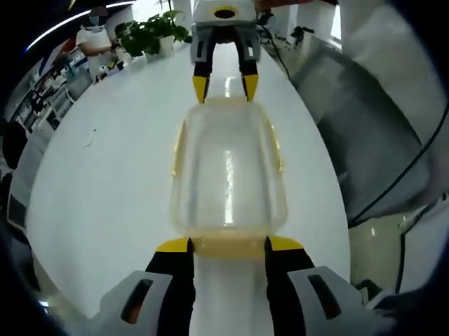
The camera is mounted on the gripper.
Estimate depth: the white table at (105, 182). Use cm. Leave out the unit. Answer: 21.7
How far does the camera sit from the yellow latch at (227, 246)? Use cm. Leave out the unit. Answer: 11.1
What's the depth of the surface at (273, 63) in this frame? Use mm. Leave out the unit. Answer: 455
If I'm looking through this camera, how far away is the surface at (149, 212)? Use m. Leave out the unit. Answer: 0.194
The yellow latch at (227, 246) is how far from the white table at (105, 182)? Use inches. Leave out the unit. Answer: 10.3
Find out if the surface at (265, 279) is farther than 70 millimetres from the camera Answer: Yes.
